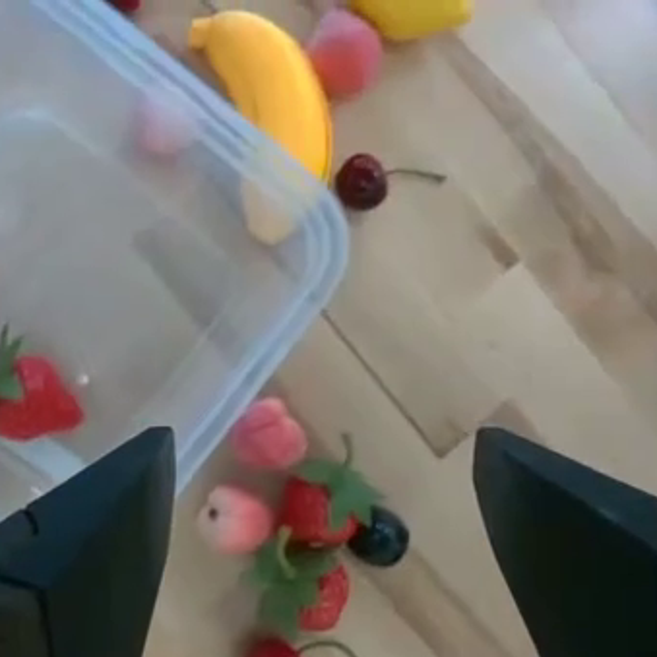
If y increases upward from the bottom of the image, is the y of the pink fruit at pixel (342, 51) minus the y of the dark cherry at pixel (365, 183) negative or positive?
Positive.

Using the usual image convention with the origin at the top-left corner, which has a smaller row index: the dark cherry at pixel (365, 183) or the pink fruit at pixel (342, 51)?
The pink fruit.

